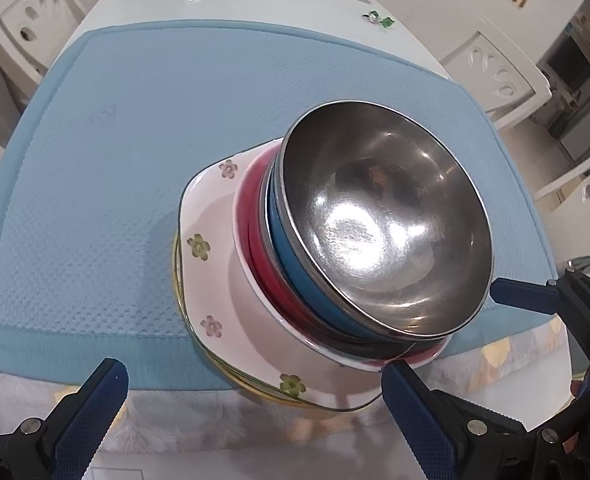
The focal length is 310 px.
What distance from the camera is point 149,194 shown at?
0.215 metres

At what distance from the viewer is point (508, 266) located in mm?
301

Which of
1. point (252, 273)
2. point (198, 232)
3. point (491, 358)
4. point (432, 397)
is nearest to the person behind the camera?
point (432, 397)

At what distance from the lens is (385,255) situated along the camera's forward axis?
139mm

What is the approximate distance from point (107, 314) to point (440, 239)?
20.6 centimetres

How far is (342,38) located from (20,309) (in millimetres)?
540

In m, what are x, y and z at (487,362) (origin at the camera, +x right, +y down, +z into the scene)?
(0.201, 0.114, 0.242)

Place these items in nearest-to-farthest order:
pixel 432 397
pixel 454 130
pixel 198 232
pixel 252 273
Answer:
1. pixel 432 397
2. pixel 252 273
3. pixel 198 232
4. pixel 454 130

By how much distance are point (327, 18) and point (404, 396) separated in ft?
2.043

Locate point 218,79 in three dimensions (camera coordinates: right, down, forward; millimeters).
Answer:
(-77, -179, 293)

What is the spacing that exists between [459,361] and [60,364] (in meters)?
0.325

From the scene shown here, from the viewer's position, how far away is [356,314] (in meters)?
0.094

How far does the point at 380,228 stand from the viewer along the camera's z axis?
144 mm

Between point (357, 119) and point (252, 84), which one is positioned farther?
point (252, 84)

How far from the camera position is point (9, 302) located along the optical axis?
145 millimetres

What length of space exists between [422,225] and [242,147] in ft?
0.572

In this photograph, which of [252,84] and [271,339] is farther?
[252,84]

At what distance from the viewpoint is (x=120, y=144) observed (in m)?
0.228

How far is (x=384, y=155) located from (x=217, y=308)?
11.8cm

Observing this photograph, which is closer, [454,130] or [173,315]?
[173,315]

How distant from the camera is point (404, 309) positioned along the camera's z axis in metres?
0.122

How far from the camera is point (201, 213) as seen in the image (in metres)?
0.171

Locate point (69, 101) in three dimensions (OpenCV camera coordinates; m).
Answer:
(-0.234, -0.160, 0.234)
